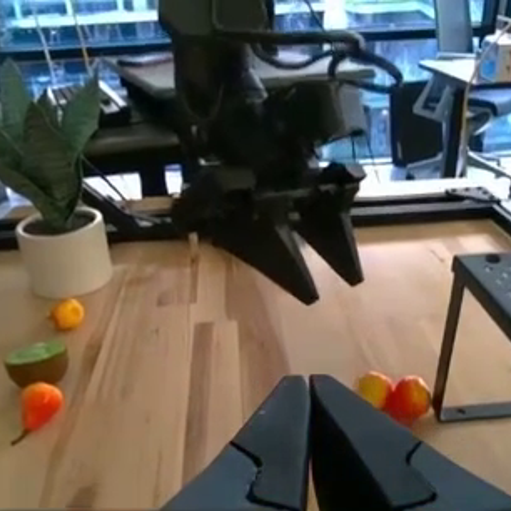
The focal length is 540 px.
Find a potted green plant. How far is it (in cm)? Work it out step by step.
Pixel: (30, 134)
Opposite edges: (0, 67), (111, 267)
Apparent size = sqrt((111 - 0)^2 + (267 - 67)^2) = 229 px
Physical size ≈ 23.8 cm
Depth = focal length * physical size / apparent size = 540 * 23.8 / 229 = 56.1 cm
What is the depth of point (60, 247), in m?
0.584
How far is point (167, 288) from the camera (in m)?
0.624
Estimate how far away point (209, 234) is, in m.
0.365
